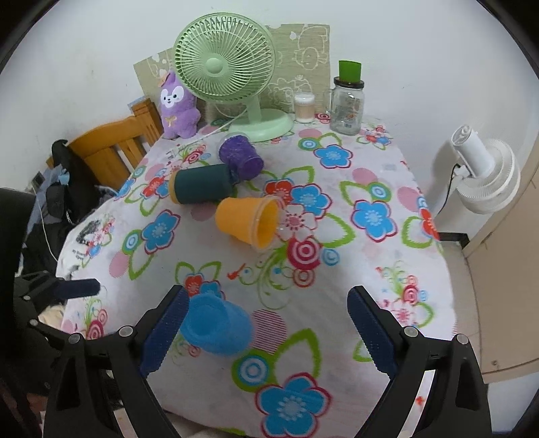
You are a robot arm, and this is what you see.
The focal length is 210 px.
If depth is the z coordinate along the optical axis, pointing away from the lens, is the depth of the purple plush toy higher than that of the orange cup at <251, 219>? Yes
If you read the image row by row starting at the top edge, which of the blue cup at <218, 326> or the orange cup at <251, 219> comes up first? The orange cup
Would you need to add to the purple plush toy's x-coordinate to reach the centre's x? Yes
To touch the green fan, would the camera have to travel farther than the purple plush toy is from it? No
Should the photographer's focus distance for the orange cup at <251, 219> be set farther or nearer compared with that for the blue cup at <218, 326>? Farther
